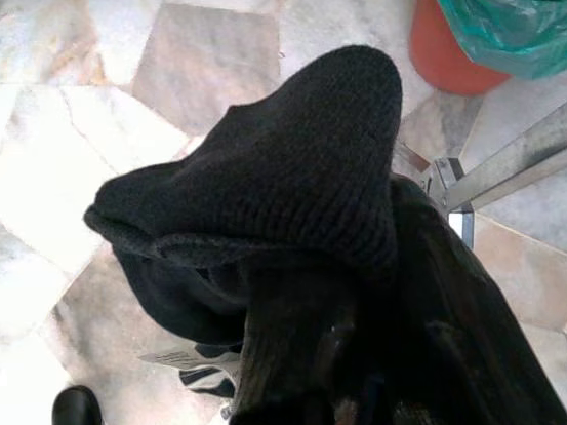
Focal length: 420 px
From where the picture was taken, point (455, 34) is about 0.521 metres away.
From where the picture was taken, point (37, 213) is about 0.719 metres away.
From where the picture was taken, the dark knitted garment near (296, 194) is about 0.057 metres away.
